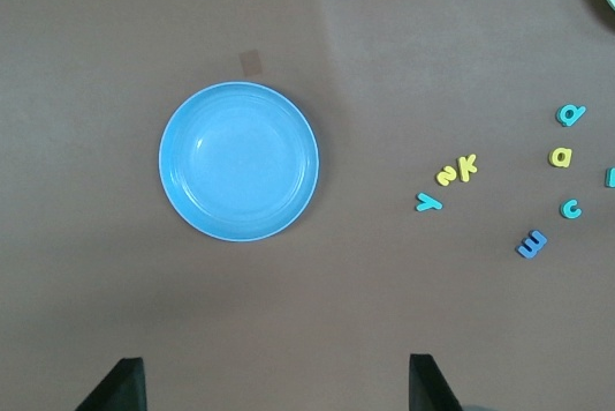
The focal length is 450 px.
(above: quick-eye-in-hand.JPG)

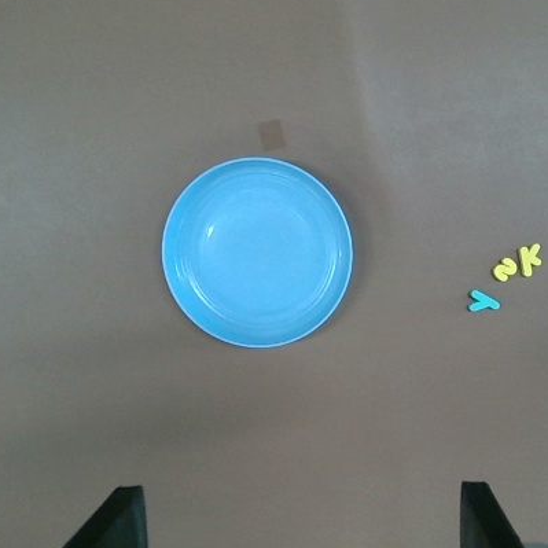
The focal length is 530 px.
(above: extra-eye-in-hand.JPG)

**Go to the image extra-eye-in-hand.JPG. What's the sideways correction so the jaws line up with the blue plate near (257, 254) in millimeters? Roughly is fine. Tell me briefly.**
Estimate: 78 millimeters to the left.

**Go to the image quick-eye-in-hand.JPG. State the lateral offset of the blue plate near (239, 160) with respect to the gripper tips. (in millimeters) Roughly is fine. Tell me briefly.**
Close to 78 millimeters to the left.

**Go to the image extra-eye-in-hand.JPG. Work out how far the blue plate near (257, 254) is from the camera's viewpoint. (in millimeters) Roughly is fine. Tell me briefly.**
Around 572 millimeters.

